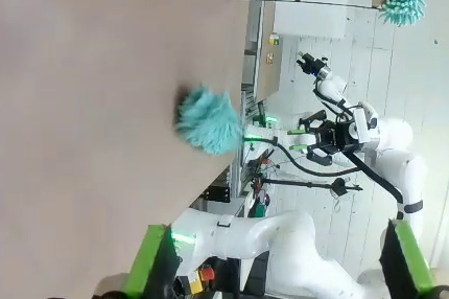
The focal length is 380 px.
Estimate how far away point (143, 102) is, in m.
0.469
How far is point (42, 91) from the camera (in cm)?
26.9
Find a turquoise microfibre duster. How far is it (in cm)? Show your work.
Position in the image: (209, 127)
Endpoints: (202, 149), (218, 94)
Apparent size = √((218 − 202)² + (149 − 94)²) = 57 px
Physical size ≈ 10.5 cm
Depth = focal length × physical size ÷ apparent size = 380 × 10.5 ÷ 57 = 70.0 cm
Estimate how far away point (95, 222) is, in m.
0.369
